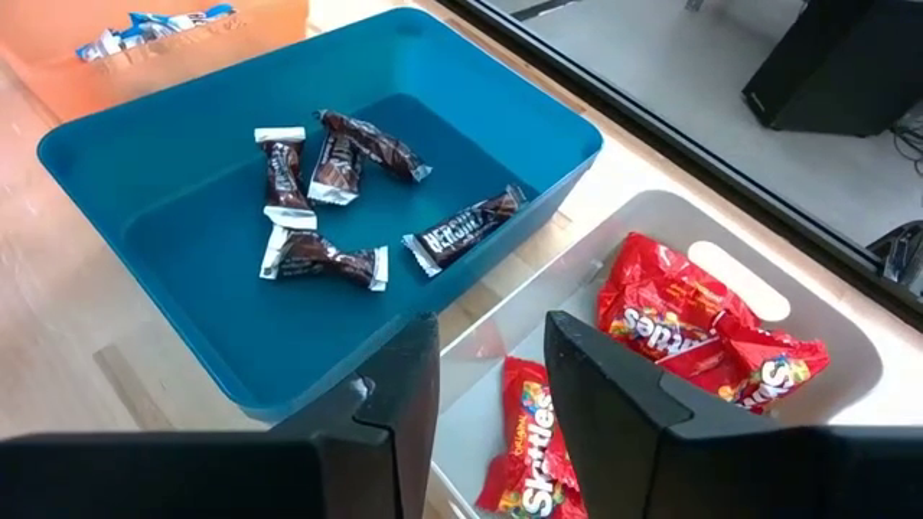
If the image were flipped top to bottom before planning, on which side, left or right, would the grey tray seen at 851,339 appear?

right

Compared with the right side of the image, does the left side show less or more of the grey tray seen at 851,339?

less

